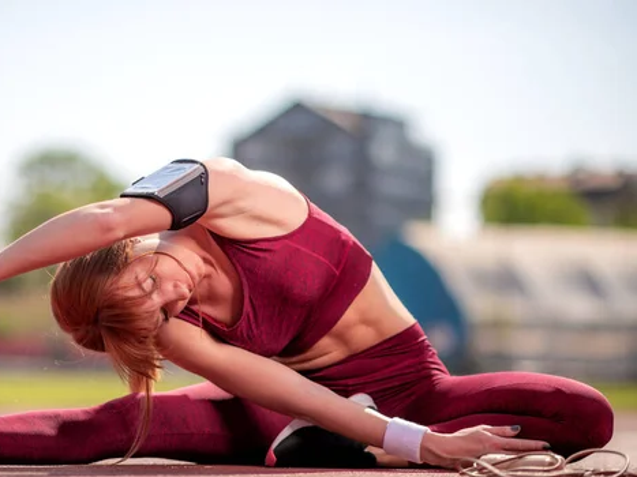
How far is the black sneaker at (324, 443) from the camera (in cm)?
376.6
